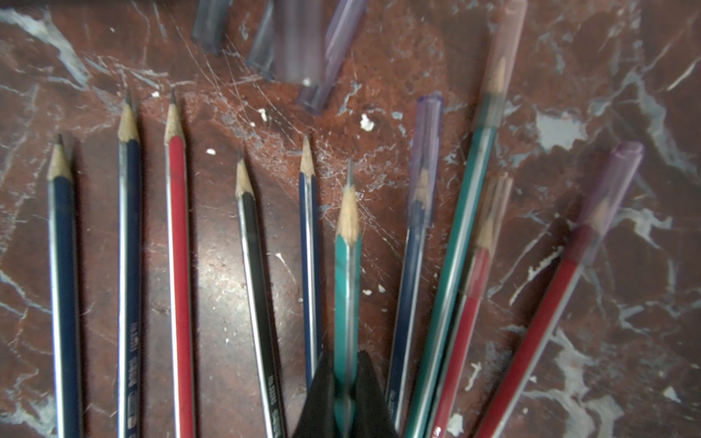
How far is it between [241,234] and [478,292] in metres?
0.096

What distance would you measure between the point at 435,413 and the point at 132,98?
0.573 ft

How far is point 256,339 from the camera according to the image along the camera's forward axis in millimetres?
100

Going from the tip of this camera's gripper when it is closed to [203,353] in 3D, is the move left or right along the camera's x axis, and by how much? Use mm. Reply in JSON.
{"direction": "left", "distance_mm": 61}

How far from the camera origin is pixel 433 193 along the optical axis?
96 millimetres

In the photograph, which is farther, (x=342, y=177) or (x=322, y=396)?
(x=342, y=177)

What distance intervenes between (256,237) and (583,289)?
13.9cm

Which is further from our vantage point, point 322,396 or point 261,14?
point 261,14

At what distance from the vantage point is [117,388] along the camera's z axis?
108mm

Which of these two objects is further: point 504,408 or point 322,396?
point 504,408

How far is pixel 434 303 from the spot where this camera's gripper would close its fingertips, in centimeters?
4.3

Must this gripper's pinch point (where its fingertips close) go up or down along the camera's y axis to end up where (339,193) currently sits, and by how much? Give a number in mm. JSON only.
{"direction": "up", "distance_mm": 61}

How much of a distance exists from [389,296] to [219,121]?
0.320ft

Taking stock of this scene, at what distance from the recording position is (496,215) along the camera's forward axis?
0.330 feet

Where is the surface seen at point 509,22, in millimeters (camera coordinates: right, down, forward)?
(66, -73, 97)

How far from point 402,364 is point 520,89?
0.376 feet

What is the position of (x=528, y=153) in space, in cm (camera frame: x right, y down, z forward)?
(7.6, -2.6, 10.1)

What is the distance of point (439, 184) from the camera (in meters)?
0.103

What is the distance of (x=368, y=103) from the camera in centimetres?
10.0

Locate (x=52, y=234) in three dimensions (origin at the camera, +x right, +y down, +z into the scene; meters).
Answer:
(-0.116, 0.005, 0.098)

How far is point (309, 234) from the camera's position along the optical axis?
99 millimetres

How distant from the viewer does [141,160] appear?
0.101 metres

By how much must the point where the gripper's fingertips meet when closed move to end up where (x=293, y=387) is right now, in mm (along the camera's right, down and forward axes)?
(-22, 17, 13)

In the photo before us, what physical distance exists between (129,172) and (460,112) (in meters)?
0.134

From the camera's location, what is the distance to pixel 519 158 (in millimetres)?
102
